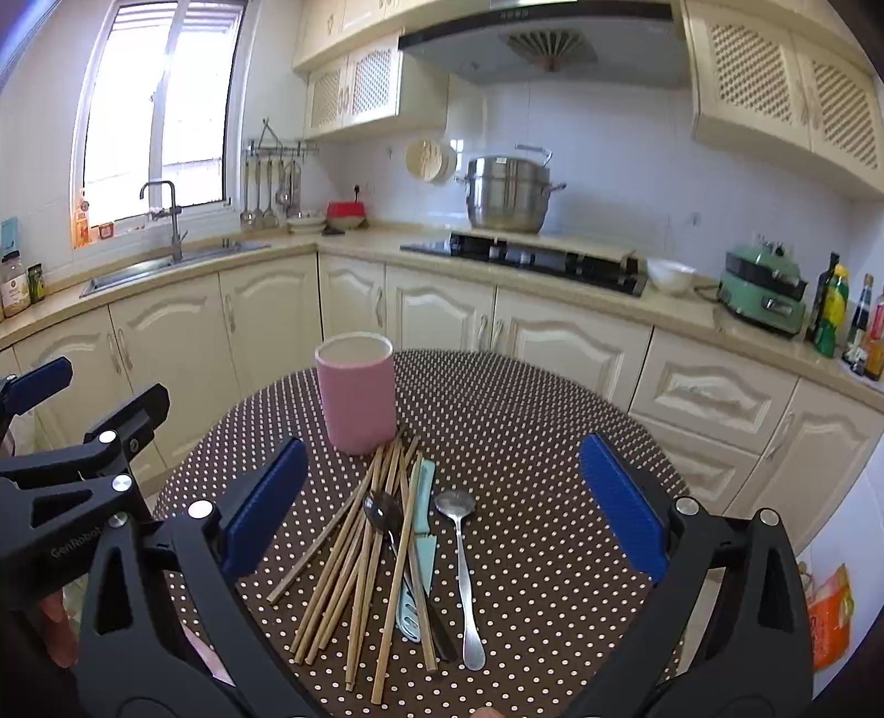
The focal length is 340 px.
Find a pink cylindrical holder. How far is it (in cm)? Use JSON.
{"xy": [358, 391], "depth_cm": 32.0}
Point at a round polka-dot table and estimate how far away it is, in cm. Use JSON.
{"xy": [525, 442], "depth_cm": 38.4}
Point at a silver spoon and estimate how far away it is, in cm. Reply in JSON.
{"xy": [462, 552], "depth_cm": 23.9}
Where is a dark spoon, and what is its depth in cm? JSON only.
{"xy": [383, 513], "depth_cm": 25.6}
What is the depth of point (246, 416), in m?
0.385
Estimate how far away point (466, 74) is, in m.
1.109
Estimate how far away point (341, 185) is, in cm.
188.3
